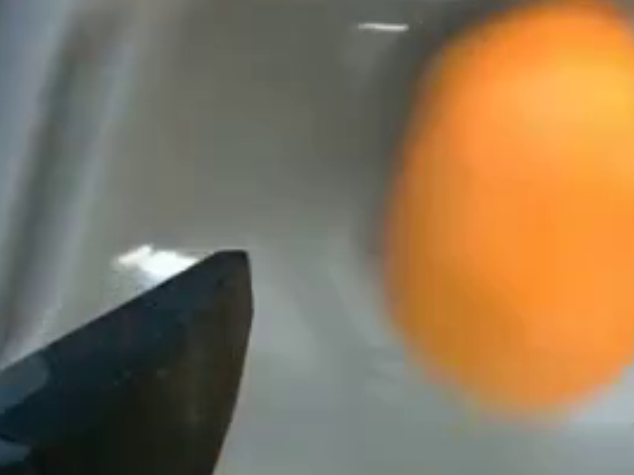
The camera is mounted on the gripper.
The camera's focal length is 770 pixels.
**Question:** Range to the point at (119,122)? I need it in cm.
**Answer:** 17.6

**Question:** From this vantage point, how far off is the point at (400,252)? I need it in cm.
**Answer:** 14.4

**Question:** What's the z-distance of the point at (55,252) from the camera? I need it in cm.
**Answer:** 18.4

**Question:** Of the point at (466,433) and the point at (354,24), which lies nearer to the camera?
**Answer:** point at (354,24)

